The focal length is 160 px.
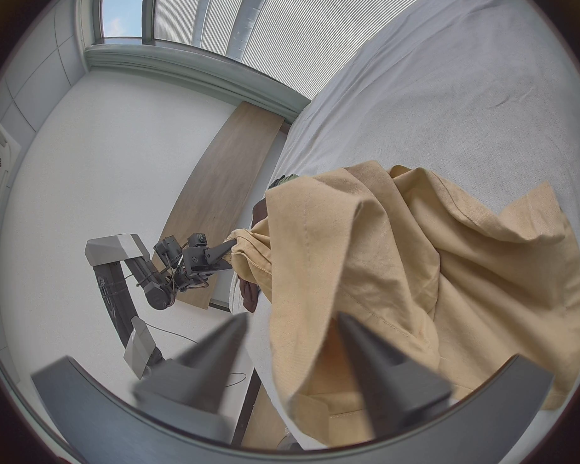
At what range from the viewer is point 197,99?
1006mm

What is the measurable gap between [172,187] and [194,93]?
0.92m

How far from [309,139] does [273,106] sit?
849 mm

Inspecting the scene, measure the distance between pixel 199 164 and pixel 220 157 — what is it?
0.468ft

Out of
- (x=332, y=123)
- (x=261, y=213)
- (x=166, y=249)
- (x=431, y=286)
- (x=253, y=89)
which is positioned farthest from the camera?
(x=253, y=89)

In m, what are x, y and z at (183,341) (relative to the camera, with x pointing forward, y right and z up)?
(0.766, -0.640, -0.664)

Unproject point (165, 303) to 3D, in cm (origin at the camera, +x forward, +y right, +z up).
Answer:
(29.0, -27.4, -15.9)

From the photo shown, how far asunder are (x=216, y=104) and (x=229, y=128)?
1.184 feet

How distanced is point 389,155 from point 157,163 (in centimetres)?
125.1

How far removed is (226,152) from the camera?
3.263 ft

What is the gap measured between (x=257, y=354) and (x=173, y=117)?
1521mm

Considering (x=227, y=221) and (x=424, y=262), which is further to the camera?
(x=227, y=221)

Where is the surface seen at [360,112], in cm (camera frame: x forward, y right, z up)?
(31.6, 16.8, 28.3)

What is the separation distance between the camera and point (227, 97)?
107.0cm

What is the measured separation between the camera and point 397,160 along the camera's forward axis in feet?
0.62

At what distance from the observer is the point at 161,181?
2.785ft

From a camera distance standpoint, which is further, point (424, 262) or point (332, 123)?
point (332, 123)

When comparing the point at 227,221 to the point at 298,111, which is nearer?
the point at 227,221

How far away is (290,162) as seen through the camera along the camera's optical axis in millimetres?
700

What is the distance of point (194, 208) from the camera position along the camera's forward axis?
878 mm

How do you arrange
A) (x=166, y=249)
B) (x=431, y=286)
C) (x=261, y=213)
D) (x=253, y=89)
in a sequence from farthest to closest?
(x=253, y=89) > (x=261, y=213) > (x=166, y=249) > (x=431, y=286)

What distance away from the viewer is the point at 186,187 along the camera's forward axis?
875mm

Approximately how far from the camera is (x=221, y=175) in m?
0.96
